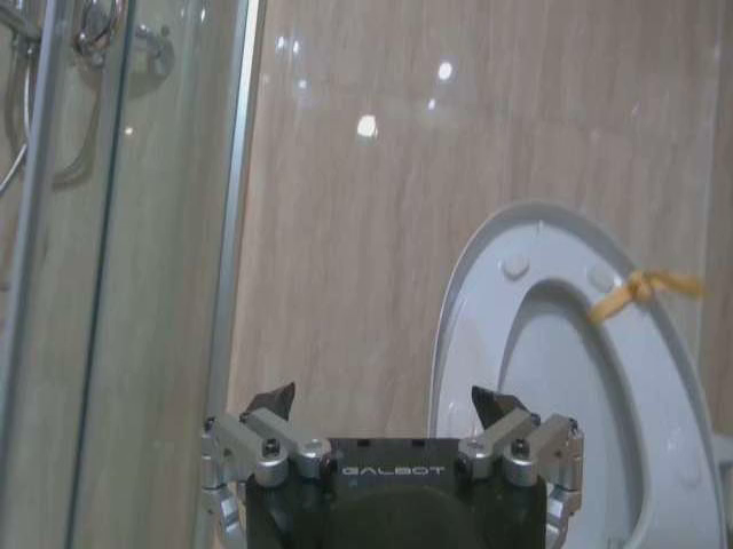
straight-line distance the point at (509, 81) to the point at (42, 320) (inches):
35.5
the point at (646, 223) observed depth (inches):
33.2
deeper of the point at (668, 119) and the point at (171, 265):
point at (668, 119)
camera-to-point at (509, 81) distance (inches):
33.8
